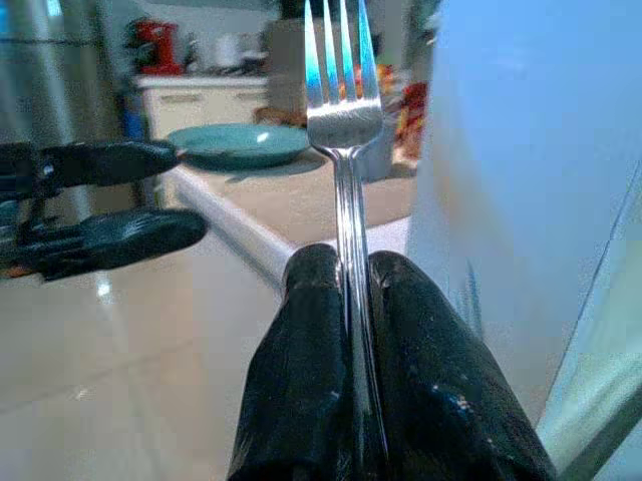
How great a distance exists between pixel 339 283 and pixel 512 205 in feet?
0.316

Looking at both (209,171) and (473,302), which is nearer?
(473,302)

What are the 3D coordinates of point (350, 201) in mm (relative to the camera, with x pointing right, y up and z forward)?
(8, 9, 110)

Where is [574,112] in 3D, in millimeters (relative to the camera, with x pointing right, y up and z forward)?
(78, 38, 125)

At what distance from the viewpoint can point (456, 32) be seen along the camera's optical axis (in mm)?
149

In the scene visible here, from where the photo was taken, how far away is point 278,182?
49.8 cm

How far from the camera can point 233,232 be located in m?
0.415

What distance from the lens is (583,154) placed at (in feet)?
0.417

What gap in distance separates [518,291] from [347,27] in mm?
114

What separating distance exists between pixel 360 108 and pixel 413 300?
0.077 meters

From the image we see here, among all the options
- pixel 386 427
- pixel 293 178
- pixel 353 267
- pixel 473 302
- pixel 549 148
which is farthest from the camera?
pixel 293 178

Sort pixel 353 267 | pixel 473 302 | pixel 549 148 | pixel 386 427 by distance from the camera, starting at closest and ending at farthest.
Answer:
pixel 386 427 < pixel 353 267 < pixel 549 148 < pixel 473 302

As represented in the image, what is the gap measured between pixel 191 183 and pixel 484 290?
400mm

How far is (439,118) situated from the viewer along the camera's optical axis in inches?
6.55

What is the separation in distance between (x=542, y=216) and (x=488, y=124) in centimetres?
3.9

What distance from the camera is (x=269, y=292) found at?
0.410 meters

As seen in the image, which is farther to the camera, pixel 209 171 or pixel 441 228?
pixel 209 171

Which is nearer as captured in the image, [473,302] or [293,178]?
[473,302]

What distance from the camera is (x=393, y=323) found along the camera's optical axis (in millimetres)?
70

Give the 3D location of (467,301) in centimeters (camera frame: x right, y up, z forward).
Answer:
(6.5, -2.8, 17.9)

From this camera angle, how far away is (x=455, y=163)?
16.6cm

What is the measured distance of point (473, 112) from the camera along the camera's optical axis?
0.502 ft

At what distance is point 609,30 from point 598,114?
0.074 feet
